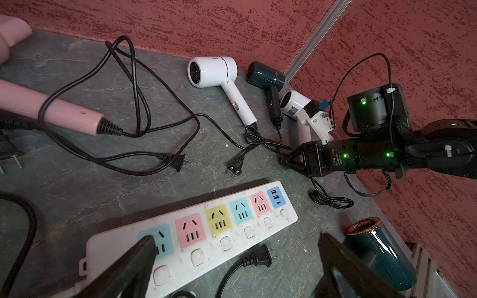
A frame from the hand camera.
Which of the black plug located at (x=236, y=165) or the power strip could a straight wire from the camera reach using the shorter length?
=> the power strip
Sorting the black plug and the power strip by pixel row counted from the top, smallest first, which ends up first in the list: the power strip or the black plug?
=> the black plug
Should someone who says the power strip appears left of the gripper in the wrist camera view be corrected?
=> no
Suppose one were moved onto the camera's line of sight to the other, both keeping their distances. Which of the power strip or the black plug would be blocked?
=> the black plug
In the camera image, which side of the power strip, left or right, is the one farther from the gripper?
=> left
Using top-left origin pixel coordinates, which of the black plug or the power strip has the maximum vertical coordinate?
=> the power strip
